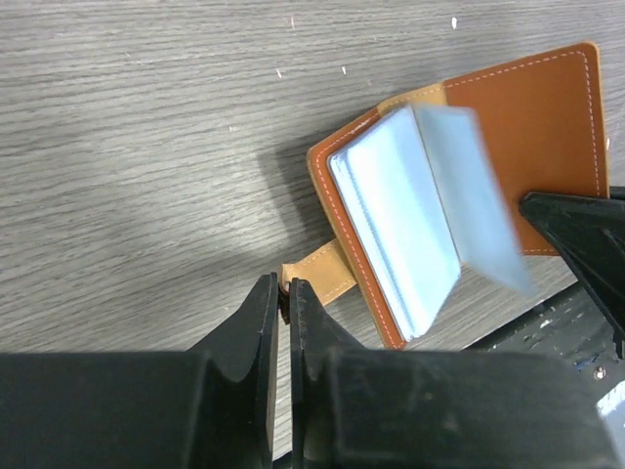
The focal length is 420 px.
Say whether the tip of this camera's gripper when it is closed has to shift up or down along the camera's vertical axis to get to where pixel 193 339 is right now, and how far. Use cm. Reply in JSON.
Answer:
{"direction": "down", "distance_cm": 2.5}

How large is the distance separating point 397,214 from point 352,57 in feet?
0.255

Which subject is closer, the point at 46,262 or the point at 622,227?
the point at 46,262

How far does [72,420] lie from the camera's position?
3.0 centimetres

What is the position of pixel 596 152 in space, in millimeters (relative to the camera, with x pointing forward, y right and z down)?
(186, 121, -35)

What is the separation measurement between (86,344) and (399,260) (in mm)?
130

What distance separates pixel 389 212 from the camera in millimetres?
184

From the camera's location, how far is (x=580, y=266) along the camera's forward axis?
20.5 centimetres

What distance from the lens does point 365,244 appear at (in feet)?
0.588

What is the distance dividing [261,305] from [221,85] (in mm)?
98

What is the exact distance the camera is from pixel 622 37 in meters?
0.328

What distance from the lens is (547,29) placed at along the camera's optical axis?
277mm

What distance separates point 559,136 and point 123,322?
198mm

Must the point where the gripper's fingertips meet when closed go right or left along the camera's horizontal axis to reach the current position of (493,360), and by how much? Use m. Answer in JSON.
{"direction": "right", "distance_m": 0.026}

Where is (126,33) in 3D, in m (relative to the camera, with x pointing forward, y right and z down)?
(0.146, -0.066, -0.072)

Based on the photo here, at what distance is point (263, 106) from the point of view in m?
0.177

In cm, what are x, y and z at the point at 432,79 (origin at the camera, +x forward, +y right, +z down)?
(22.8, 6.3, -8.2)

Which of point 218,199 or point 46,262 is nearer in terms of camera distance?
point 46,262

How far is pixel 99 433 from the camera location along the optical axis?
29 millimetres

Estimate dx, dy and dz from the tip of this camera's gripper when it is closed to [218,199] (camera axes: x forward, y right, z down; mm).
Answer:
(22, -27, -33)

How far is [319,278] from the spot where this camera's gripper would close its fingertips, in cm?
3.6

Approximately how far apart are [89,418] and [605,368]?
1.444 ft

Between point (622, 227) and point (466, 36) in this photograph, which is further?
point (466, 36)

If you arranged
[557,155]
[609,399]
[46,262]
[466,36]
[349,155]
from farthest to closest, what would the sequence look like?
[466,36] → [557,155] → [349,155] → [46,262] → [609,399]

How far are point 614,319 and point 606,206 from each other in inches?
2.11

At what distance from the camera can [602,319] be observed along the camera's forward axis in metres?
0.361

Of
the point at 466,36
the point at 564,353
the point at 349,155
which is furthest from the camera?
the point at 564,353
